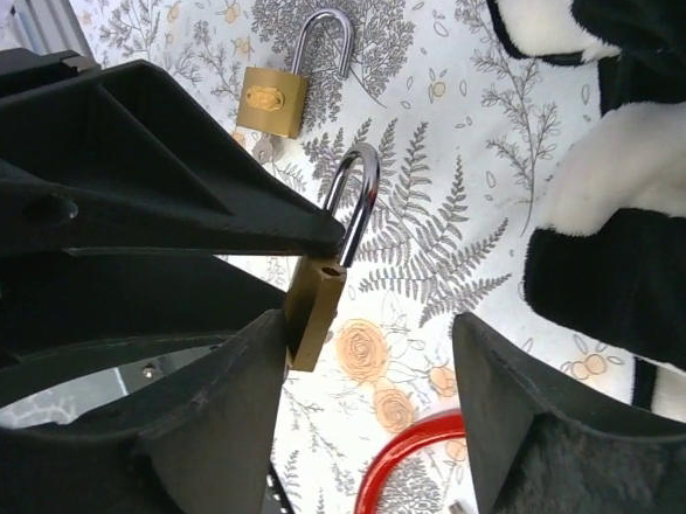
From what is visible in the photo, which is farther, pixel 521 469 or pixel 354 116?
pixel 354 116

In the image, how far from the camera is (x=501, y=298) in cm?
25.8

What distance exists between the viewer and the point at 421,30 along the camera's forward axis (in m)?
0.279

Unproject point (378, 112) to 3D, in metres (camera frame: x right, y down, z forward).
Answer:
(0.021, -0.085, 0.297)

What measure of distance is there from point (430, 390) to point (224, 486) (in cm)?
20.8

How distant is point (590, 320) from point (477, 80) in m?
0.137

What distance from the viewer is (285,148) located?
341 millimetres

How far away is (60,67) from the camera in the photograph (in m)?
0.146

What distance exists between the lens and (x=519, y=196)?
25.0 centimetres

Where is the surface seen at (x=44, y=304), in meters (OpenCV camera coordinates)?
(-0.084, 0.013, 0.148)

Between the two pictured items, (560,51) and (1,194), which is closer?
(1,194)

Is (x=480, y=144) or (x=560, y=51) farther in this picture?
(x=480, y=144)

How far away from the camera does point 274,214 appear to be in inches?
5.84

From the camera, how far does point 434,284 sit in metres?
0.280

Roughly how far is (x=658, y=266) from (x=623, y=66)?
0.075 metres

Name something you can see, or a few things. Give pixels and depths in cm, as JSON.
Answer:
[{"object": "padlock", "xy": [314, 312], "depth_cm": 14.4}]

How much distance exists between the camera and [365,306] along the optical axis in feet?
1.011

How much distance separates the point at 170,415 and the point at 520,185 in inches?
8.55
